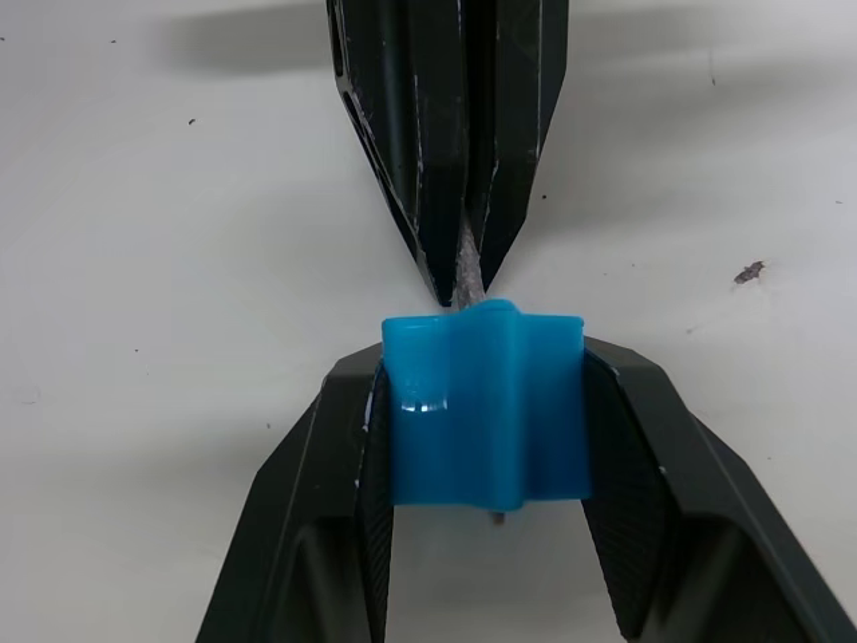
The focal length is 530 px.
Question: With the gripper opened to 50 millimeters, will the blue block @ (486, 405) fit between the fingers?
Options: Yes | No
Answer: Yes

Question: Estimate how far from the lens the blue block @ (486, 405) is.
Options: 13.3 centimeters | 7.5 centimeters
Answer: 7.5 centimeters

